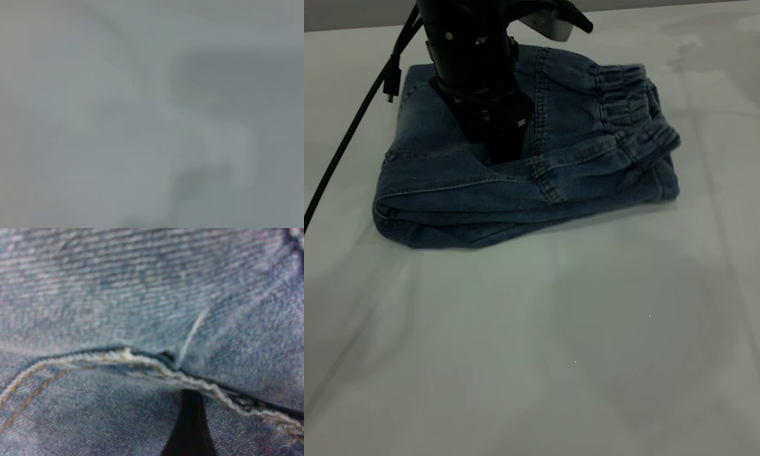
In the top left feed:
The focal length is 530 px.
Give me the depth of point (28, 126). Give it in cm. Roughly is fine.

Approx. 25 cm

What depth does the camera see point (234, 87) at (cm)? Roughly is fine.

Approx. 26 cm

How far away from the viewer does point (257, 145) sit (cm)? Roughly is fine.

Approx. 26 cm

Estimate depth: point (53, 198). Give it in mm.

Approx. 251 mm

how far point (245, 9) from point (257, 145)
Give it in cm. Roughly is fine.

Approx. 7 cm

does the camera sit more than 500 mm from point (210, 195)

No

